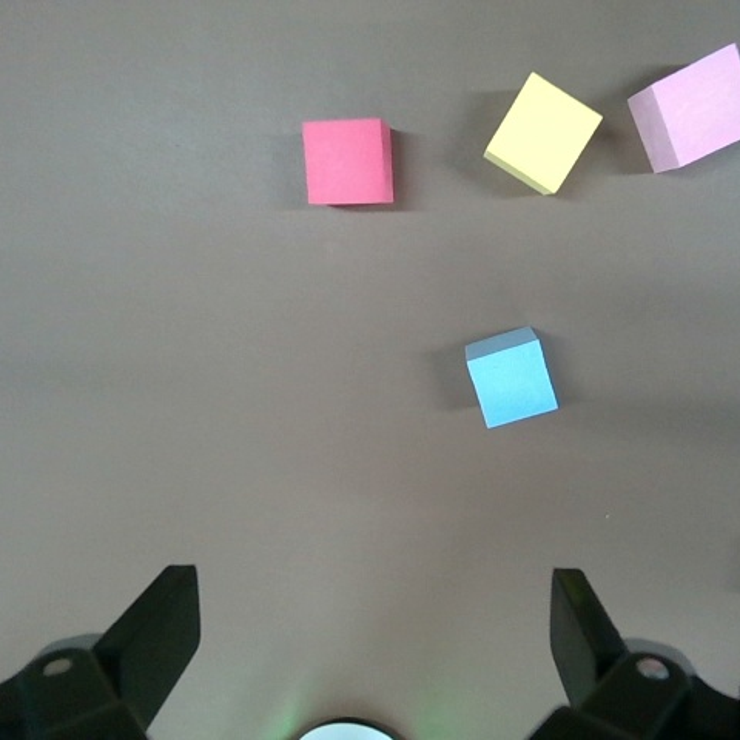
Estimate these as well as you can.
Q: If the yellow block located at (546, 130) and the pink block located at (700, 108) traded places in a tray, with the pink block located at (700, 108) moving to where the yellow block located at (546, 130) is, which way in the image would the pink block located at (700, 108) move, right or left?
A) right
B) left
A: B)
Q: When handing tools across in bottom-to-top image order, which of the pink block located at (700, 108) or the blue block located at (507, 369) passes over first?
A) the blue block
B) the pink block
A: A)
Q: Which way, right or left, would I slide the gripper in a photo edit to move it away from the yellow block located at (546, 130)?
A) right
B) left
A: B)
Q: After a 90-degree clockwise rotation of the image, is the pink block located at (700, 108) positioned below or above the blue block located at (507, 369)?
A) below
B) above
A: A)
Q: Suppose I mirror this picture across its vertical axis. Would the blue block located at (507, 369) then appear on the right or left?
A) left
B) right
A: A)
